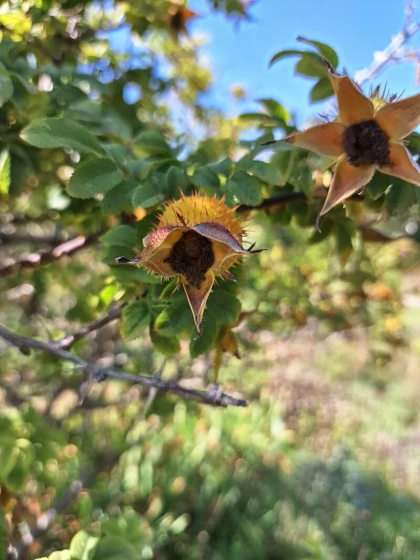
1. Determine the physical width of the dark brown center at <192, 257>. Answer in a sentence.
The span of the dark brown center at <192, 257> from edge to edge is 0.011 m.
2. How much is the width of the spiky bur at <194, 247>? Answer in a sentence.
To grasp the spiky bur at <194, 247>, the gripper must open about 0.020 m.
3. What's the overall length of the green leaf at <60, 135>? Answer in a sentence.
At full length, the green leaf at <60, 135> measures close to 0.018 m.
4. What distance separates the spiky bur at <194, 247> from the camera? Answer in a sentence.
The estimated depth of the spiky bur at <194, 247> from the camera is 0.134 m.
